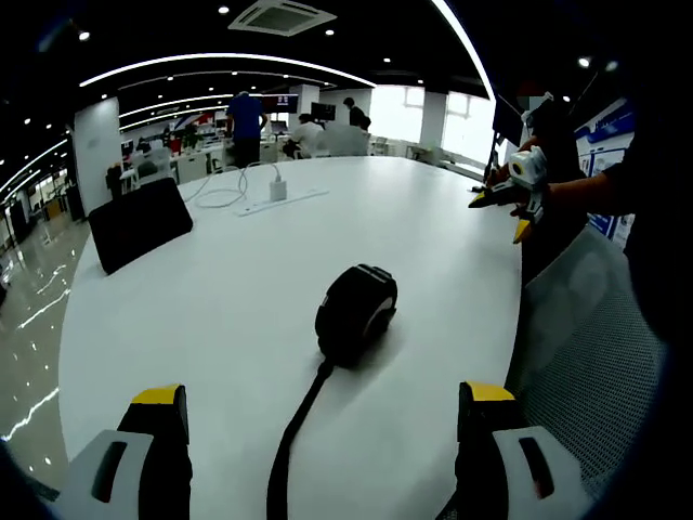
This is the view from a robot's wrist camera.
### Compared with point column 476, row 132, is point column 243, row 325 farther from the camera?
no

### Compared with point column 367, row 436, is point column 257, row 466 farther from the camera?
no

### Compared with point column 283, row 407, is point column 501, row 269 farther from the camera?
yes

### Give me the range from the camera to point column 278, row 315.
0.261 m

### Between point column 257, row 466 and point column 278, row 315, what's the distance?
0.168 m

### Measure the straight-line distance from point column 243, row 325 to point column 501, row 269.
0.475 m

